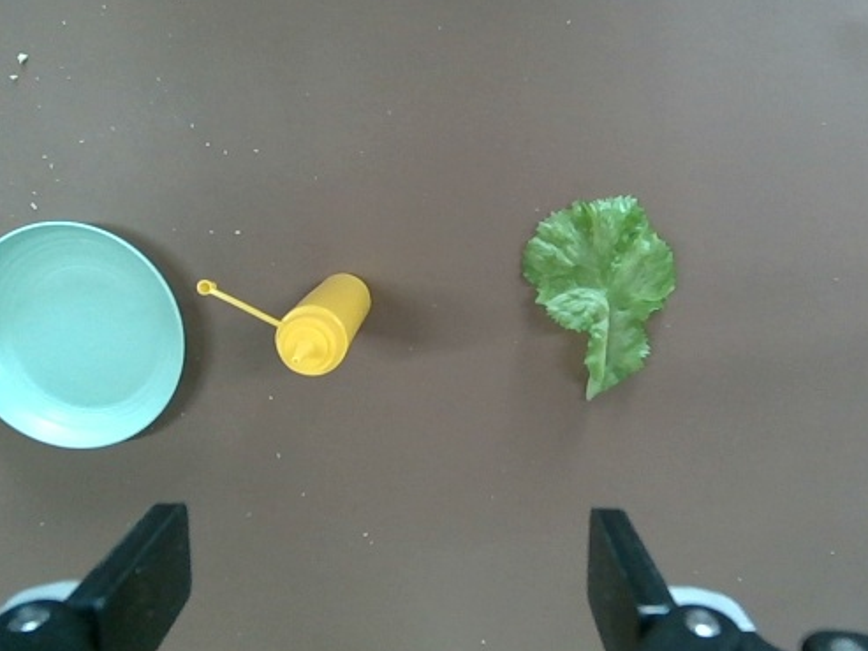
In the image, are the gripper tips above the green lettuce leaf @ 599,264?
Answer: No.
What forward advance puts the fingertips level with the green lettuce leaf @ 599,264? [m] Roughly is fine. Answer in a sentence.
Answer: For the fingertips to be even with the green lettuce leaf @ 599,264, the arm must advance 0.41m.
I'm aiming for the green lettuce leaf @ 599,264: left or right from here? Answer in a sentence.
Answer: Aligning the TCP with the green lettuce leaf @ 599,264 requires a shift to the right.
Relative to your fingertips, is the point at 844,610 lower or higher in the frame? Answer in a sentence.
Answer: In the frame, the point at 844,610 appears lower than the fingertips.
